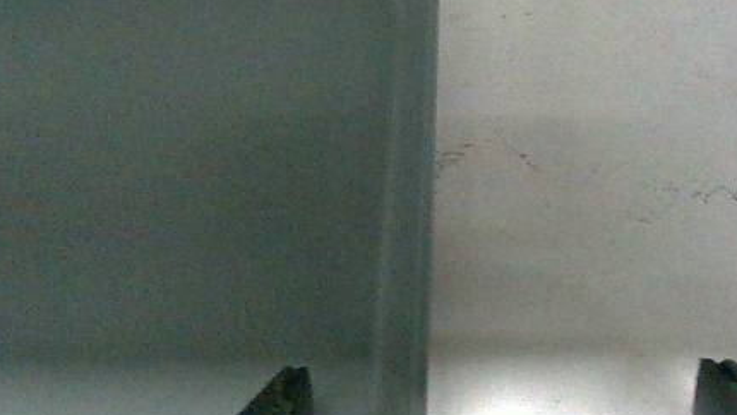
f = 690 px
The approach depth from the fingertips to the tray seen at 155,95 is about 5.9 cm.
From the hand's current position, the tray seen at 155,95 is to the left.
